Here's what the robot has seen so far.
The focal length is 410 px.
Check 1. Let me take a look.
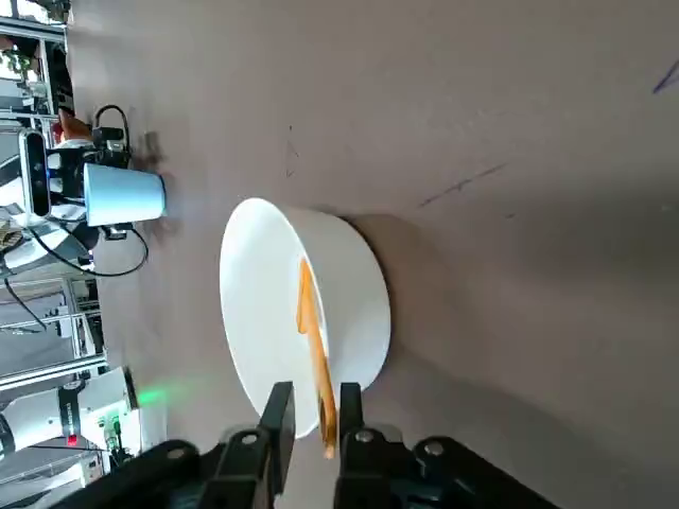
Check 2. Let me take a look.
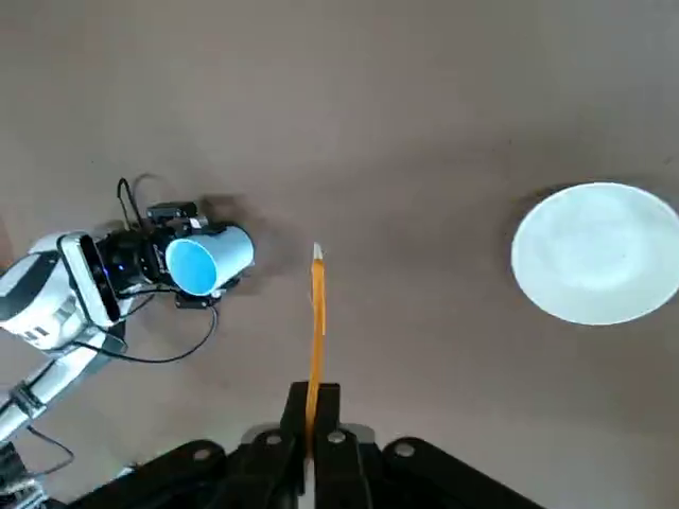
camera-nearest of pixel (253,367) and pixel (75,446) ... Pixel (253,367).
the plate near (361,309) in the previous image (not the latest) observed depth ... 177mm.
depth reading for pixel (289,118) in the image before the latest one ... 255mm.
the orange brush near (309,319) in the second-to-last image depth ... 196mm.
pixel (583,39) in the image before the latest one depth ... 118mm.
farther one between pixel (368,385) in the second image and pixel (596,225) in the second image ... Pixel (368,385) in the second image.
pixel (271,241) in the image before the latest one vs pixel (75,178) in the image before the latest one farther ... Pixel (75,178) in the image before the latest one.
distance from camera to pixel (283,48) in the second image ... 425mm.
